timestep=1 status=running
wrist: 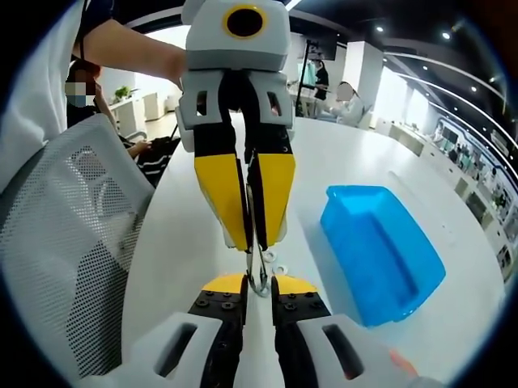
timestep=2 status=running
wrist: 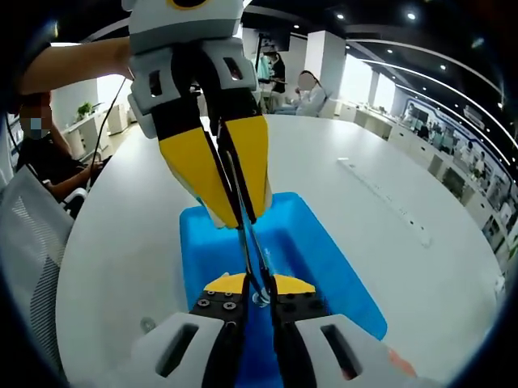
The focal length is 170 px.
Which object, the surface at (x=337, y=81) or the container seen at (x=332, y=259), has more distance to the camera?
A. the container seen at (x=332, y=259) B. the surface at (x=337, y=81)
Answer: B
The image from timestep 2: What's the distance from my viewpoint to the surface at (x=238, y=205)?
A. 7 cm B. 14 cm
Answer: A
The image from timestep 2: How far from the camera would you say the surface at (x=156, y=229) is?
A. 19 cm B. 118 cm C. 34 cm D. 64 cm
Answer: A
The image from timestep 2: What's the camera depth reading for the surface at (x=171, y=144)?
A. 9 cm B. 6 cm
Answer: B
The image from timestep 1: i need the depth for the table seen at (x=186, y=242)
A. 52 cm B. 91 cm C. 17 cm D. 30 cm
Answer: C
